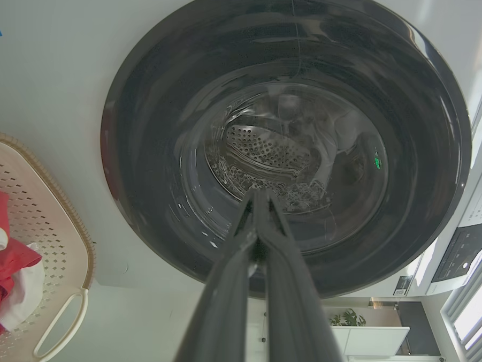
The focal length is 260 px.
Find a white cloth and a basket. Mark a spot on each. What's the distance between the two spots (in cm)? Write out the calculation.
White cloth: at (21, 303), depth ≈ 39.3 cm
Basket: at (4, 165), depth ≈ 33.3 cm
Offset across the image ≈ 21.4 cm
Depth offset = 39.3 - 33.3 = 6.0 cm
Total distance = √(offset across the image² + depth offset²) = √(21.4² + 6.0²) = 22.2 cm
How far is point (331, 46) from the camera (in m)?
0.260
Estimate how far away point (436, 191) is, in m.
0.321
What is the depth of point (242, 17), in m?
0.259
